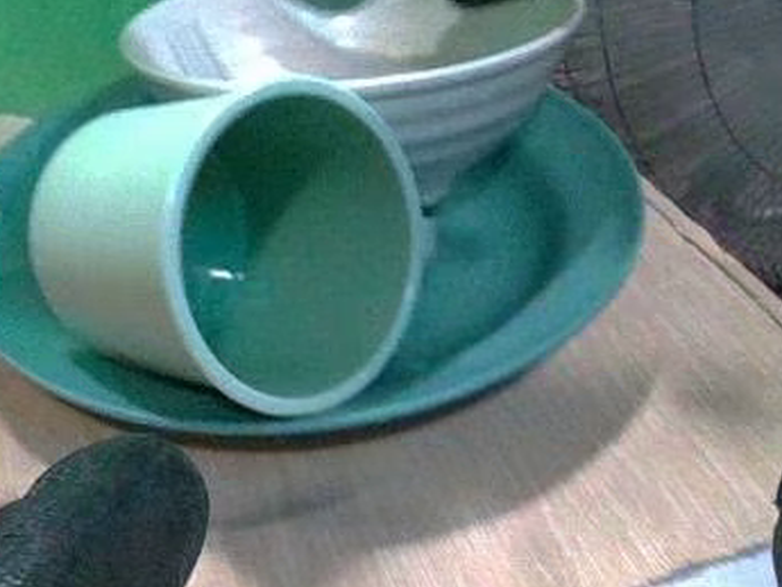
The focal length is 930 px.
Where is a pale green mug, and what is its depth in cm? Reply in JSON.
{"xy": [232, 243], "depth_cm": 27.2}
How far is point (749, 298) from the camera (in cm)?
30.7
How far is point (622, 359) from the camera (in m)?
0.285
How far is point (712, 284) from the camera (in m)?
0.312
